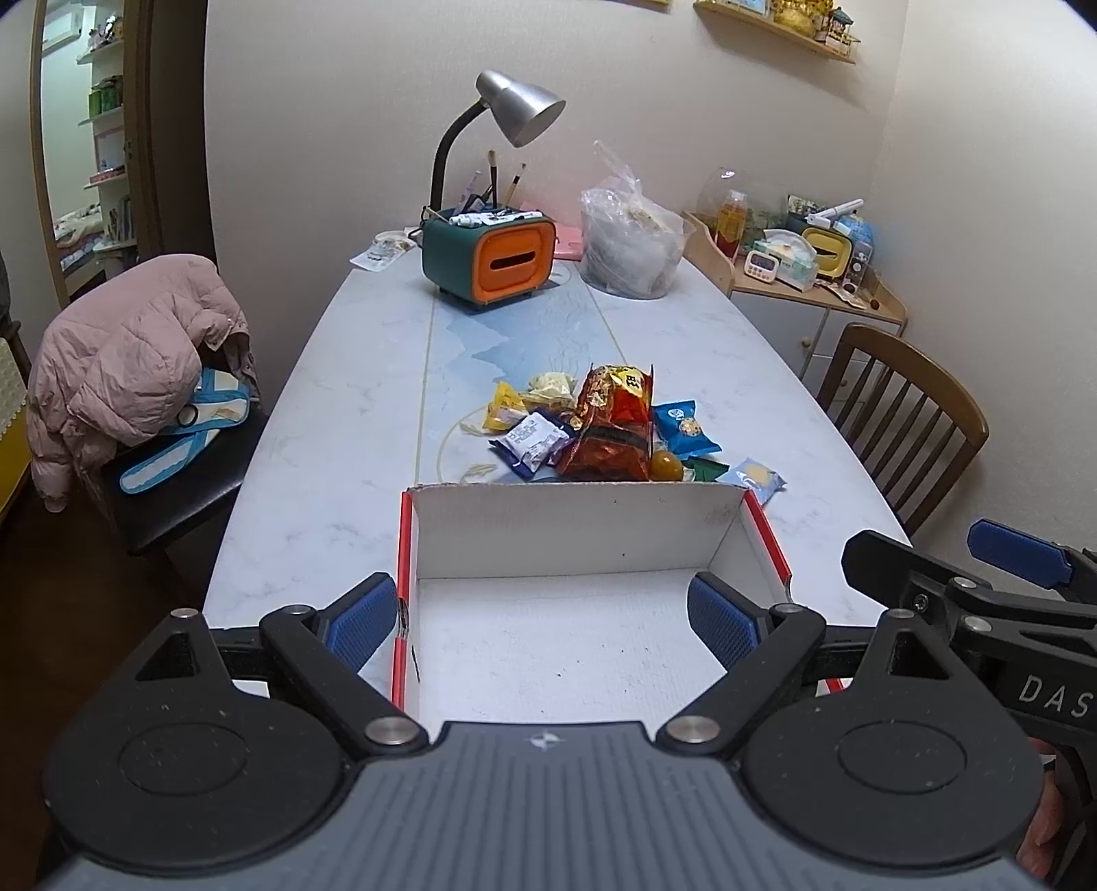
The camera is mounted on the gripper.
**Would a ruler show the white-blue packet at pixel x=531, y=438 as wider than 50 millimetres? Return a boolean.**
True

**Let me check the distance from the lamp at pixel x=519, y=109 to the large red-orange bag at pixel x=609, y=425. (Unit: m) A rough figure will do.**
0.68 metres

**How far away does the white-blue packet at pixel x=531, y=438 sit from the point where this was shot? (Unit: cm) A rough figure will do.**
57 centimetres

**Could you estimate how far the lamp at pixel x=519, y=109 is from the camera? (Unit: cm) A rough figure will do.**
80 centimetres

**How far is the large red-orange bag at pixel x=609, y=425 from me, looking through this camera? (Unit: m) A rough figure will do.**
0.54 metres

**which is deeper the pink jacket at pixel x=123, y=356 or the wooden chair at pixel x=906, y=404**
The wooden chair

